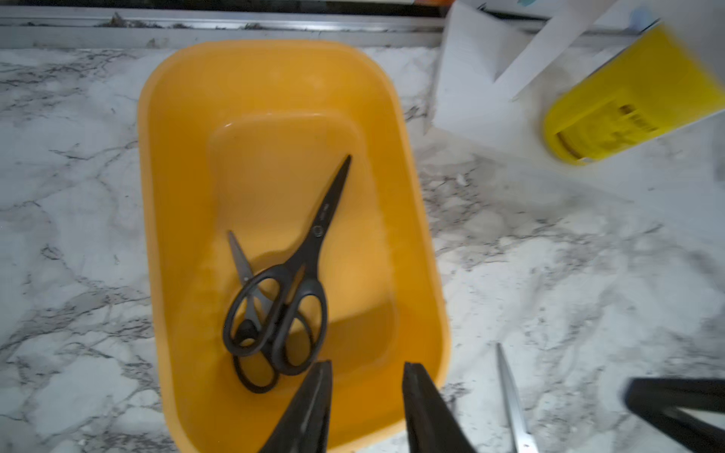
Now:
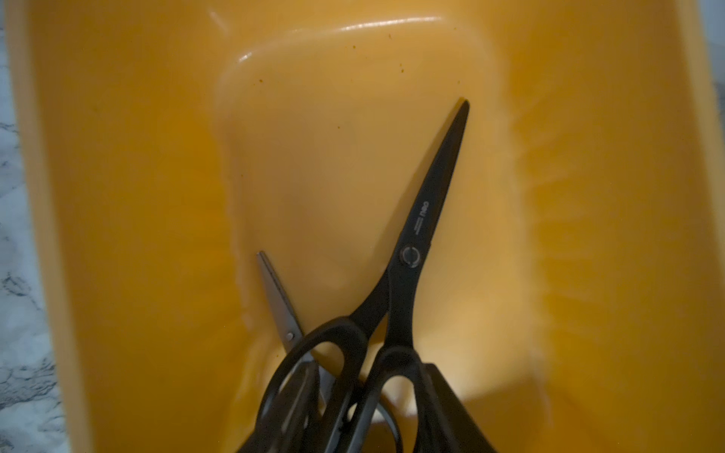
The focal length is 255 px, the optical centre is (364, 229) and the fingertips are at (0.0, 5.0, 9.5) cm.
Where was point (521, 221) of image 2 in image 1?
[379, 215]
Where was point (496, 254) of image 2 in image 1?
[368, 233]
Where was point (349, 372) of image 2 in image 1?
[281, 295]
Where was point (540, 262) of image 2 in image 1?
[388, 236]
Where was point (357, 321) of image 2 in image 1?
[287, 267]
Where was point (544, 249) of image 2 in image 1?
[390, 229]
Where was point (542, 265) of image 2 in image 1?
[389, 238]
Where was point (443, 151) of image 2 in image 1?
[337, 178]
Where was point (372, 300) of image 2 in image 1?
[296, 255]
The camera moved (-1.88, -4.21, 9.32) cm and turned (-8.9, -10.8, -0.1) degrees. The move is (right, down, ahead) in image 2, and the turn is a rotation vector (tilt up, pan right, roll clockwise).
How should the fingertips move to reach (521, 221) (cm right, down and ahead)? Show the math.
Same point in image 1: (379, 215)
Lens distortion: small
Corrected for the turn = (379, 215) rotated by (8.9, 10.8, 0.1) degrees = (429, 174)
Disparity in x = 429 − 521 = -92 px
Pixels from centre = 429 − 364 = 65 px
Depth = (focal length × move right − pixels from centre × move ahead) / disparity = (255 × (-1.88) − 65 × 9.32) / (-92) = (-479.4 − 605.8) / (-92) = -1085.2 / (-92) = 11.8 cm
Right of the camera = (x − centre x) × depth / focal length = (521 − 364) × 11.8 / 255 = 7.3 cm
Down from the camera = (y − centre y) × depth / focal length = (221 − 229) × 11.8 / 255 = -0.4 cm
Offset = (right, down, depth) − fingertips = (7.3, -0.4, 11.8) − (0.0, 5.0, 9.5) = (7.3, -5.4, 2.3) cm
Is that point where the fingertips would close? no
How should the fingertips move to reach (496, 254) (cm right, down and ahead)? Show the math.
Same point in image 1: (368, 233)
Lens distortion: small
Corrected for the turn = (368, 233) rotated by (8.9, 10.8, 0.1) degrees = (417, 193)
Disparity in x = 417 − 496 = -79 px
Pixels from centre = 417 − 364 = 53 px
Depth = (focal length × move right − pixels from centre × move ahead) / disparity = (255 × (-1.88) − 53 × 9.32) / (-79) = (-479.4 − 493.96) / (-79) = -973.36 / (-79) = 12.3 cm
Right of the camera = (x − centre x) × depth / focal length = (496 − 364) × 12.3 / 255 = 6.4 cm
Down from the camera = (y − centre y) × depth / focal length = (254 − 229) × 12.3 / 255 = 1.2 cm
Offset = (right, down, depth) − fingertips = (6.4, 1.2, 12.3) − (0.0, 5.0, 9.5) = (6.4, -3.8, 2.8) cm
Is that point where the fingertips would close? no
